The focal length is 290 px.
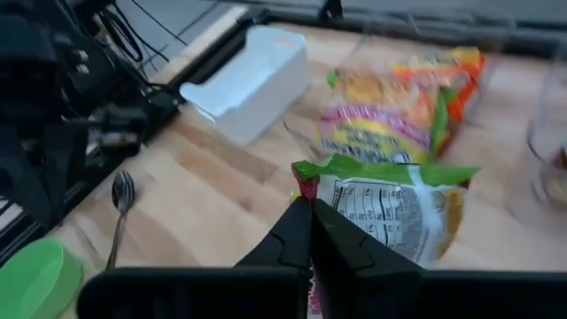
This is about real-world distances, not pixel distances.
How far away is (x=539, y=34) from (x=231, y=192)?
49.5 cm

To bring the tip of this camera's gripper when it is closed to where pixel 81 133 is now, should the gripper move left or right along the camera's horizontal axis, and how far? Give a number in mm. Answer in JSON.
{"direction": "left", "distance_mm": 178}

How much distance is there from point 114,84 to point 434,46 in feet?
1.772

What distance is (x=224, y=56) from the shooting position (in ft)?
2.075

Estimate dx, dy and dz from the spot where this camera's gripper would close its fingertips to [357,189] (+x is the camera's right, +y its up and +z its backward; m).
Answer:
(0.020, 0.007, -0.008)

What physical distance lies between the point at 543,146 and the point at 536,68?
0.136 m

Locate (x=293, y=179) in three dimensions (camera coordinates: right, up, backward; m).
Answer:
(0.014, -0.025, -0.408)

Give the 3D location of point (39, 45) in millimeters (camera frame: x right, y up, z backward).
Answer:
(-176, 84, -205)

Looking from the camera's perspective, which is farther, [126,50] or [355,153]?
[126,50]

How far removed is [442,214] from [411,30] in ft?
1.583

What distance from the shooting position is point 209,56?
0.655 metres

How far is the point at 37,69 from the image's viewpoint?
0.692ft

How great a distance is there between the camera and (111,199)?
0.496 metres

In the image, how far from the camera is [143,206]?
46.5cm

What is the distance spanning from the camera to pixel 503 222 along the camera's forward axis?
0.974ft

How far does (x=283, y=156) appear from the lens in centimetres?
43.7

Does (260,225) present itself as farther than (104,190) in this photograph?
No

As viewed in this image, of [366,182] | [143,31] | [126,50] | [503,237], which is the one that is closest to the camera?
[366,182]

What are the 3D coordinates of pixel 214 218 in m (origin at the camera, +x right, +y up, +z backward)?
(-0.098, -0.081, -0.409)

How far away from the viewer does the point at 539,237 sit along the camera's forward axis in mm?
280

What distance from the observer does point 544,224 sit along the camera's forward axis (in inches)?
11.25

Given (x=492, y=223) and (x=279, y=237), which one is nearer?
(x=279, y=237)

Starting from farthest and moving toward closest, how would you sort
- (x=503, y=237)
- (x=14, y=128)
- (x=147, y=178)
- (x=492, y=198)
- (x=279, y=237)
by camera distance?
(x=147, y=178) > (x=492, y=198) > (x=503, y=237) > (x=14, y=128) > (x=279, y=237)

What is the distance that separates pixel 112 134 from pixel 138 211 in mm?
229

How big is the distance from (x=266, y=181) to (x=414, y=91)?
8.88 inches

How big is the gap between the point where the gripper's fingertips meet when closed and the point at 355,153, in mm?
207

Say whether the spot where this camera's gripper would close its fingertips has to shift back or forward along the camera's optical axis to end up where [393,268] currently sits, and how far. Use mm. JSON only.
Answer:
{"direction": "back", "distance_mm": 52}
